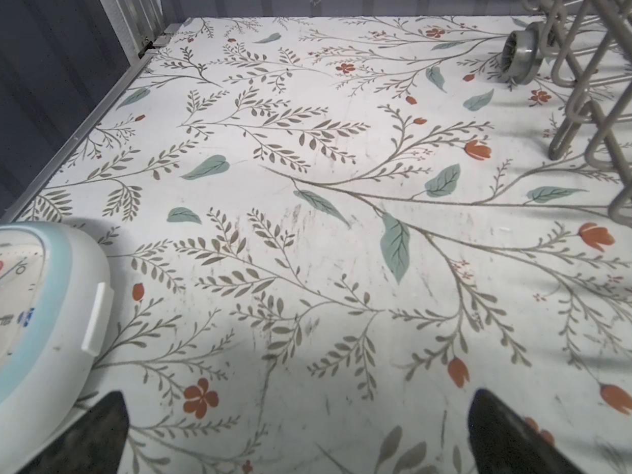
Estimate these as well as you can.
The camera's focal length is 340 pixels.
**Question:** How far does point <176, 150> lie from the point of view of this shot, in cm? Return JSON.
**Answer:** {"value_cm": 23.6}

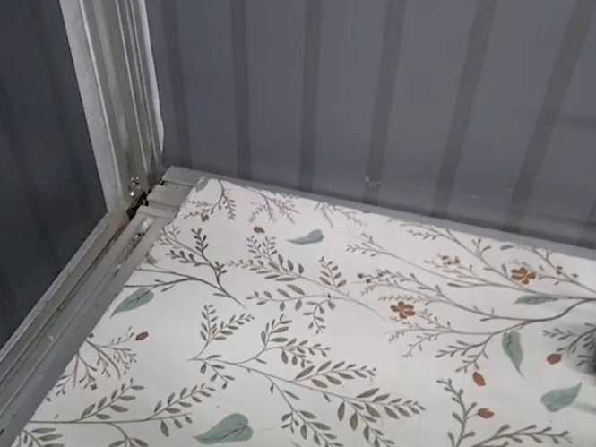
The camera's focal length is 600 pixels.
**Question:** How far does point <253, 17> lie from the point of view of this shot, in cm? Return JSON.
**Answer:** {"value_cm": 46.7}

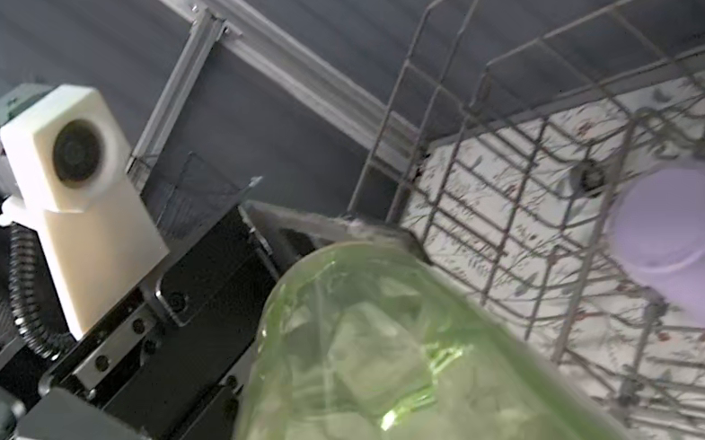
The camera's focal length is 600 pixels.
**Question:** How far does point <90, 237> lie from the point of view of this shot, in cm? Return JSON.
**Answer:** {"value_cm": 20.5}

